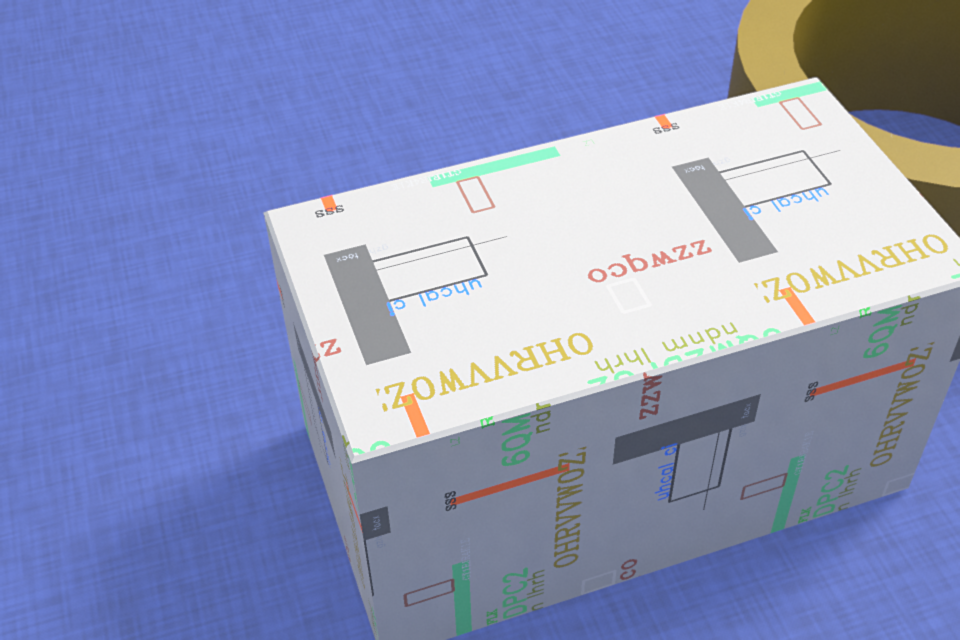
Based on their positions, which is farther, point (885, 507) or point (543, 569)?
point (885, 507)

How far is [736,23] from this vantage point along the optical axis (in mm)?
411

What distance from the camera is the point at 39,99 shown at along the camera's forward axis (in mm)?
390

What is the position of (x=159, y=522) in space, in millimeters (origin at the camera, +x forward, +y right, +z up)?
(284, -72, -46)

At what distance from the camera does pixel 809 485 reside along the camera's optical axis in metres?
0.269

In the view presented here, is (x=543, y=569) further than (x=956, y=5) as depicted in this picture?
No

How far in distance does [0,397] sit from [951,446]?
0.750 ft

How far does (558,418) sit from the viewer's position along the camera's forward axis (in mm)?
220

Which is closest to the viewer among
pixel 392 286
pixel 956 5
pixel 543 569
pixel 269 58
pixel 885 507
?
pixel 392 286

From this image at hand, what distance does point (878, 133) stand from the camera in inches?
11.71

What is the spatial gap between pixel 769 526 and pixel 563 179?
0.293 ft

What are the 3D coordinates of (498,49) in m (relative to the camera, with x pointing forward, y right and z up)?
(0.404, 0.006, 0.086)

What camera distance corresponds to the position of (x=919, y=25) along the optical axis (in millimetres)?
357

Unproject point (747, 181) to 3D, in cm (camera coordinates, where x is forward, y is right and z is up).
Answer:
(25.4, 5.4, 2.8)

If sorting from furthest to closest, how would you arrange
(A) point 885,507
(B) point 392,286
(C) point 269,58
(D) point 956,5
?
(C) point 269,58 > (D) point 956,5 > (A) point 885,507 > (B) point 392,286

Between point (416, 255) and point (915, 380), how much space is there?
0.338ft

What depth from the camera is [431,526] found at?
0.231 metres

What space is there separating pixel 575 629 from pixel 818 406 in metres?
0.069

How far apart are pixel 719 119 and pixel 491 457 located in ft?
0.309

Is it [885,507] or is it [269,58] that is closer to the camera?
[885,507]

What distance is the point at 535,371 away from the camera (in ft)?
0.726

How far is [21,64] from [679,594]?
0.887 ft

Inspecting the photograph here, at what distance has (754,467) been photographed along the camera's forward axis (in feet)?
0.839
